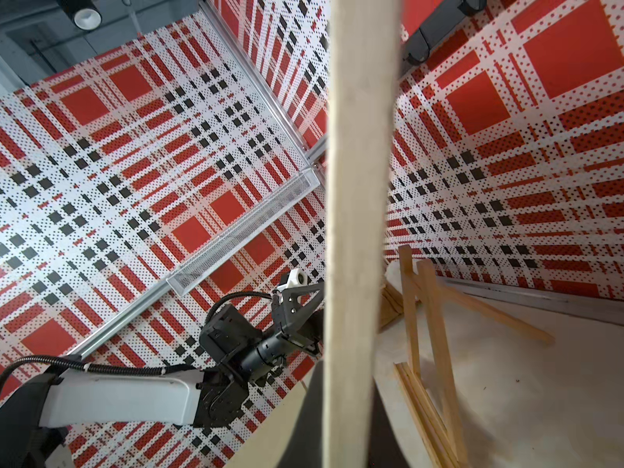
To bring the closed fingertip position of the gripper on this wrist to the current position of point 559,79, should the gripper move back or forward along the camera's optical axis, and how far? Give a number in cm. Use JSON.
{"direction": "forward", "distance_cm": 17.8}

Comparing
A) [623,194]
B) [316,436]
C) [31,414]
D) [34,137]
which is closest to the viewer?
[316,436]

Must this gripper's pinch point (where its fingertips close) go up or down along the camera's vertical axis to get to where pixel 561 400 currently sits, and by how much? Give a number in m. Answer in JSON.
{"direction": "down", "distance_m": 0.151}

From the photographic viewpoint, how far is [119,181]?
685 millimetres

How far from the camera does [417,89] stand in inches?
16.32

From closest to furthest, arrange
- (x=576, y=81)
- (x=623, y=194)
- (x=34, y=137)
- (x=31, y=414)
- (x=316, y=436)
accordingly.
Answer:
(x=316, y=436)
(x=576, y=81)
(x=623, y=194)
(x=31, y=414)
(x=34, y=137)

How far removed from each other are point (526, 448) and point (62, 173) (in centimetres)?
98.1

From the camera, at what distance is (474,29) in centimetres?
30.5

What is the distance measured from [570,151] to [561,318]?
0.807 ft

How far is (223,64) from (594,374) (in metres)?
0.981

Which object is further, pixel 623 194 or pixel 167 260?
pixel 167 260

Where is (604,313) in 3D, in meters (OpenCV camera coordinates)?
(0.439, 0.112, 0.357)

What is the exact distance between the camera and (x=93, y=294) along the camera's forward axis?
66.6 cm

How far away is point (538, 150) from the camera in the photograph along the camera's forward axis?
1.108 ft

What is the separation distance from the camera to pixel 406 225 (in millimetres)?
689

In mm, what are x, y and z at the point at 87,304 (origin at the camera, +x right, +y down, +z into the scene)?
(-521, 154, 662)

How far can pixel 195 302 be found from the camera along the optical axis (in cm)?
73.5

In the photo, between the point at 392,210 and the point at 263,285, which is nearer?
the point at 392,210

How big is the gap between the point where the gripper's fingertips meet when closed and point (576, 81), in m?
0.392

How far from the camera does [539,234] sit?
417 mm

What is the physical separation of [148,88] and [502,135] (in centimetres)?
80.7

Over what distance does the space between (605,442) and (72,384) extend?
0.644 metres

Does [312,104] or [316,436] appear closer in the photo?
[316,436]

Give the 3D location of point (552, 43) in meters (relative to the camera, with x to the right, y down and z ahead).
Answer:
(0.262, -0.193, 0.260)

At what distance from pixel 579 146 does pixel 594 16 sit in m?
0.135

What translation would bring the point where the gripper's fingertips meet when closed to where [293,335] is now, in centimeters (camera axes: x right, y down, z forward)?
(-3.5, 9.7, 31.4)

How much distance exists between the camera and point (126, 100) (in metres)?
0.693
